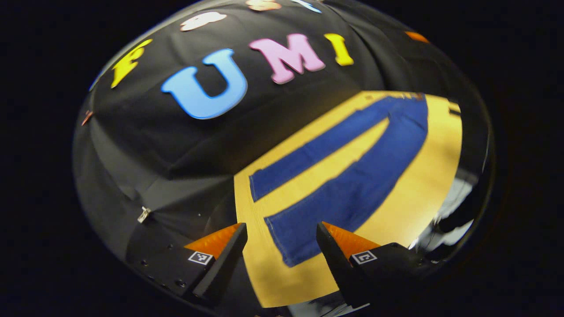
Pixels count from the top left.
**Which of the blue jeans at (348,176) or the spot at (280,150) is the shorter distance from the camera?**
blue jeans at (348,176)

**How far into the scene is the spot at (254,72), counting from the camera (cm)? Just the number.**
45.3

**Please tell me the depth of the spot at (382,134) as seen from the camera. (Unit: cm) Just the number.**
41.6

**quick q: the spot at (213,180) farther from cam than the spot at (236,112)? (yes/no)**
Yes.

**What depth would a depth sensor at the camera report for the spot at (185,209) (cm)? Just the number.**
53.3

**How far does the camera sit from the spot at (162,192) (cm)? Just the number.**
46.5

